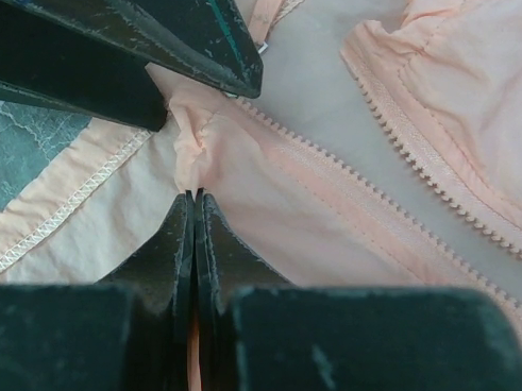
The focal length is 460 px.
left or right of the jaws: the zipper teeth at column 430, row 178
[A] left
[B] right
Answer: B
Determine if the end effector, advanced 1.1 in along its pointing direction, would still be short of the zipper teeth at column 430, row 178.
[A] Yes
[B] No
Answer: B
